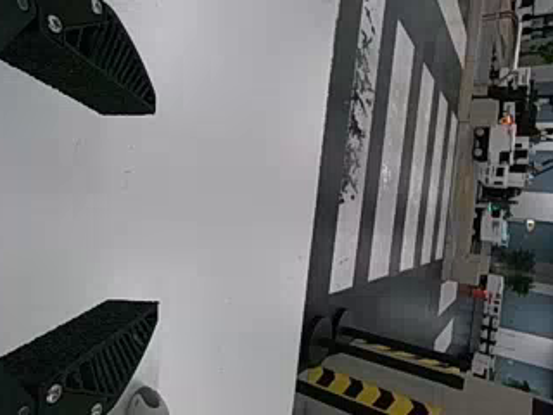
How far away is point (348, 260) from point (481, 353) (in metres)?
11.912

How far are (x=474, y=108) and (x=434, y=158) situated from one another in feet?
6.435

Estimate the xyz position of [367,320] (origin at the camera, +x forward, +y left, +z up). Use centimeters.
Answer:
(325.7, -79.6, -99.2)

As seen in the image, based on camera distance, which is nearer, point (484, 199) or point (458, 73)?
point (458, 73)

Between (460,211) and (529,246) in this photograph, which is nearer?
(460,211)

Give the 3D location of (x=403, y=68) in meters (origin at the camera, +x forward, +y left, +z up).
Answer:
(3.382, -1.167, 1.279)

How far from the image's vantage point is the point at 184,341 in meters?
0.457

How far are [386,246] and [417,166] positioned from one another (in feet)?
3.847

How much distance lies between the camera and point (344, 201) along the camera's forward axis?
2.607 m

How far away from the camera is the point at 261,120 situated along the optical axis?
0.536 metres

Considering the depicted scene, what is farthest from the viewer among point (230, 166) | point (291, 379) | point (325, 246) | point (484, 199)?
point (484, 199)

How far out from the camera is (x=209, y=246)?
478mm

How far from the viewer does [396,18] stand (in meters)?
3.107

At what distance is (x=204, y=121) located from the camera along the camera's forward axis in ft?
1.476

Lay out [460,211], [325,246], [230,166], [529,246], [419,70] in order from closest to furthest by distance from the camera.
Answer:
[230,166], [325,246], [419,70], [460,211], [529,246]

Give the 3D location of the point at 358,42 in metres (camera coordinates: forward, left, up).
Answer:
(2.534, -0.563, 1.132)

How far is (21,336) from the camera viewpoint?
30.9cm

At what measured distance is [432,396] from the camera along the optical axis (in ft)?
7.485

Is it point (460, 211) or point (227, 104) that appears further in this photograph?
point (460, 211)

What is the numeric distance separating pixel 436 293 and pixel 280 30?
6.034 m

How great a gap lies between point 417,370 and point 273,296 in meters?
1.814

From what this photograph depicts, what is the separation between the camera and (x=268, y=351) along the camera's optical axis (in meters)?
0.608

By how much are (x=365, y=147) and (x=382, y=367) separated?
5.153 ft
